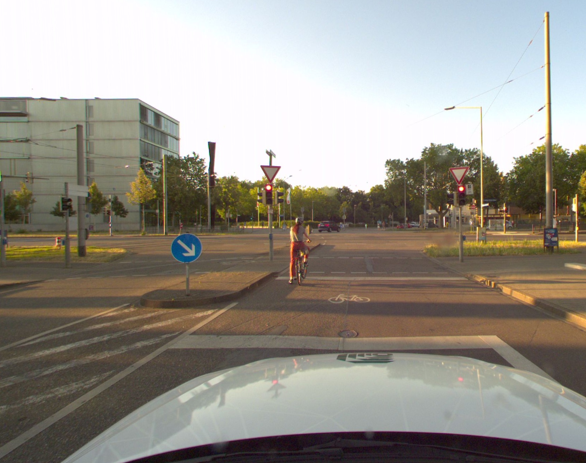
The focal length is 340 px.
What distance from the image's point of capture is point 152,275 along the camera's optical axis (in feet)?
40.9

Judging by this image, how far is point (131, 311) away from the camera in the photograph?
707cm

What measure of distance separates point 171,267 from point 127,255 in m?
7.42

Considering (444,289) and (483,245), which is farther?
(483,245)

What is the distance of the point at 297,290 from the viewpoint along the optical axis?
8.41m

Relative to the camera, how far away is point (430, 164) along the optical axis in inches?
2298

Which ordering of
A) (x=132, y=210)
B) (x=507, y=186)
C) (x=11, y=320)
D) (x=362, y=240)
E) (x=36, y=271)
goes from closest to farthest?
(x=11, y=320), (x=36, y=271), (x=362, y=240), (x=507, y=186), (x=132, y=210)

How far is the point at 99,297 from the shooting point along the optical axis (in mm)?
8928

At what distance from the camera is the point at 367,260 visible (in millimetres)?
14578

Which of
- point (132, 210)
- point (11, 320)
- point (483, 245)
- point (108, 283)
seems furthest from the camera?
point (132, 210)

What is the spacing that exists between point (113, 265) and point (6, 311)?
8.81 meters

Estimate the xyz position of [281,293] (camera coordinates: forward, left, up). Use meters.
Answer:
(8.15, 0.18, -1.40)

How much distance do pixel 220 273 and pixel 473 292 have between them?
23.0 ft

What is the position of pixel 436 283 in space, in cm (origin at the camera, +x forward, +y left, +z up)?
(866, -387, -137)

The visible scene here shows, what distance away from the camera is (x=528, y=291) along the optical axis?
21.4ft

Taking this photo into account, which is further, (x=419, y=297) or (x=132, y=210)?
(x=132, y=210)

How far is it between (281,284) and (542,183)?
2348 inches

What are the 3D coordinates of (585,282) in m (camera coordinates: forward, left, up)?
(6.95, -6.89, -1.22)

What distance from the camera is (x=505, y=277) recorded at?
27.5 ft

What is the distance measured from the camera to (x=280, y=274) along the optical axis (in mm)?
11091

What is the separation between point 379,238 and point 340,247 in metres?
10.0

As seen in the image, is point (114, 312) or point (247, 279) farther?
point (247, 279)

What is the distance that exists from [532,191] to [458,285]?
57.0m
